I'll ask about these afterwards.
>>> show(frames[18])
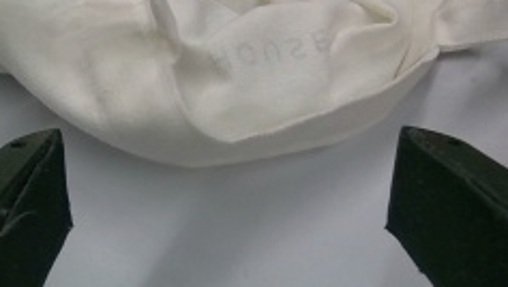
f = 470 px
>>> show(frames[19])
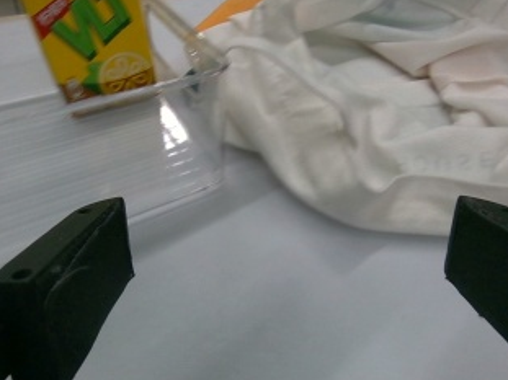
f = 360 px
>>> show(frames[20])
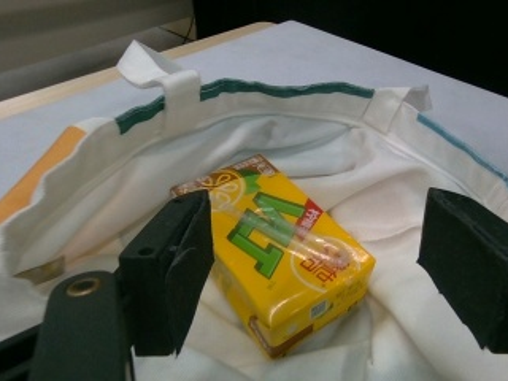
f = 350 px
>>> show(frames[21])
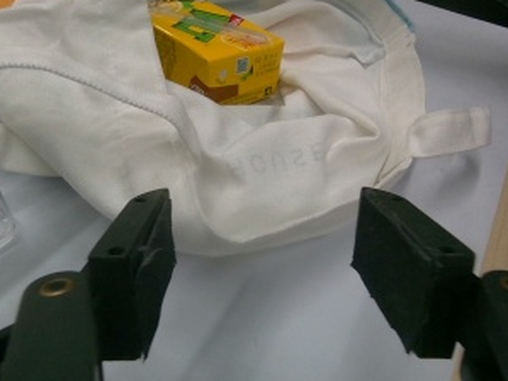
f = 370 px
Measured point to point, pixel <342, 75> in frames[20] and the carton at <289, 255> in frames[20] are 30.1 cm apart.
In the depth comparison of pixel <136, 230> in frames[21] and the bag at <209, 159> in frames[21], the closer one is pixel <136, 230> in frames[21].
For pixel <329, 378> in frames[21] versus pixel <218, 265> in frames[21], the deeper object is pixel <218, 265> in frames[21].
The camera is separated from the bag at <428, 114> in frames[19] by 28.3 cm.
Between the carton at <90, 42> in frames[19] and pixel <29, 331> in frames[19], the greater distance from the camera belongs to the carton at <90, 42> in frames[19].
